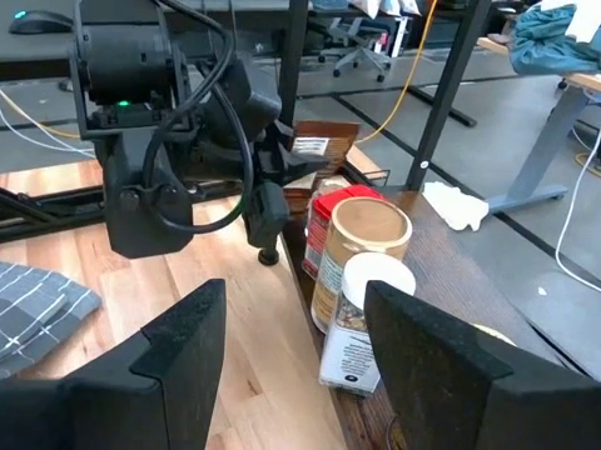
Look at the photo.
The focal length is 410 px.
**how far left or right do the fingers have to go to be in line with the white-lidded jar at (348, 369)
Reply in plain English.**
To line the gripper up with the white-lidded jar at (348, 369), it needs to move 0.054 m to the right.

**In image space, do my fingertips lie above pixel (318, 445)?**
Yes.

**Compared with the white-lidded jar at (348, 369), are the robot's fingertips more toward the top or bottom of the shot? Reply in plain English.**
The robot's fingertips are closer to the top edge than the white-lidded jar at (348, 369).

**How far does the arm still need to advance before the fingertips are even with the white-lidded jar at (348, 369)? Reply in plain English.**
The gripper's remaining advance to be level with the white-lidded jar at (348, 369) is 0.146 m.

